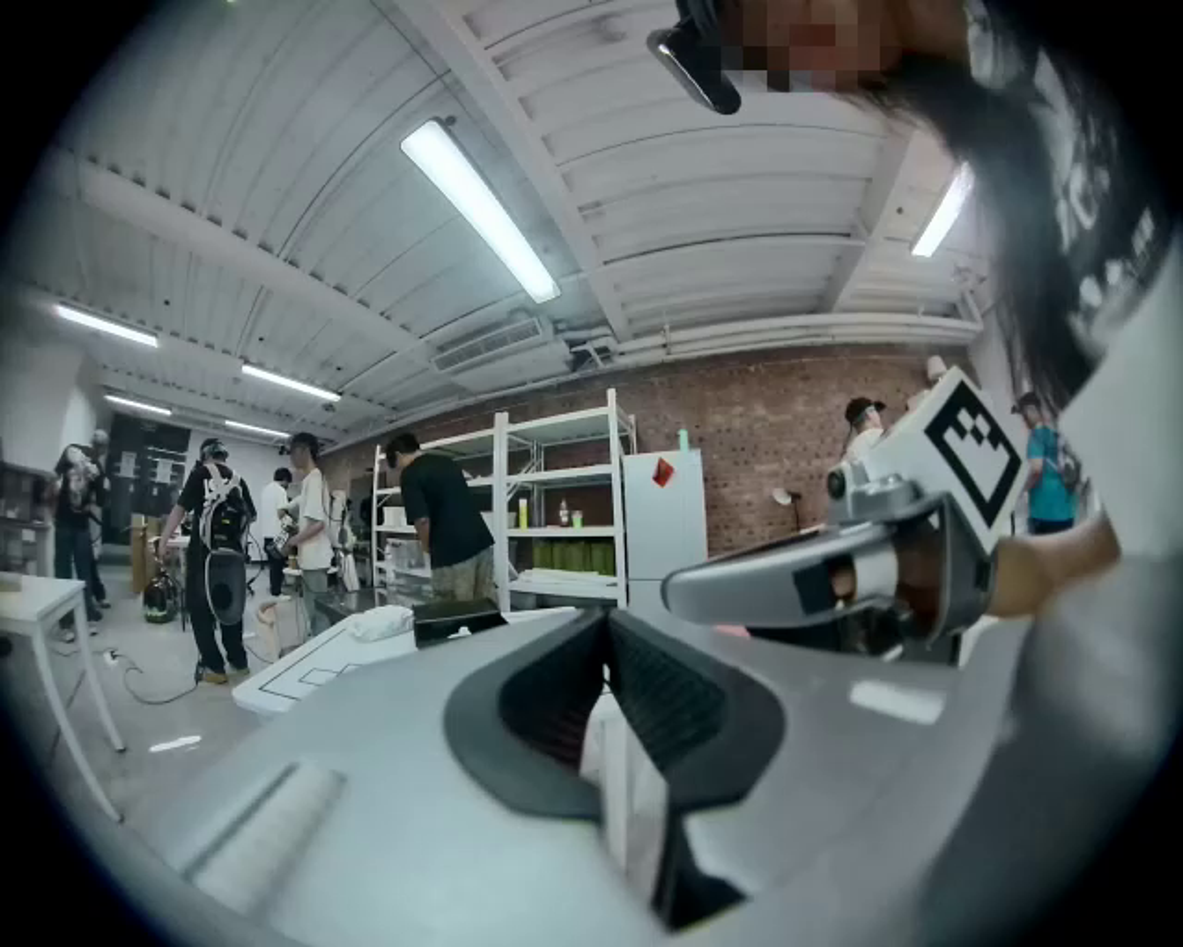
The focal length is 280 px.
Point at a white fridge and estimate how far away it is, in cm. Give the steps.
Location: (662, 518)
Opposite edges: (625, 533), (704, 528)
Span in pixels = √((704 − 625)² + (533 − 528)²) = 79 px
True span ≈ 51.8 cm
Distance from the camera = focal length × true span / span in pixels = 280 × 51.8 / 79 = 183.6 cm
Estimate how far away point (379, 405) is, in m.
3.68
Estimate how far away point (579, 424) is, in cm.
221.6
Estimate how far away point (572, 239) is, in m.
1.37
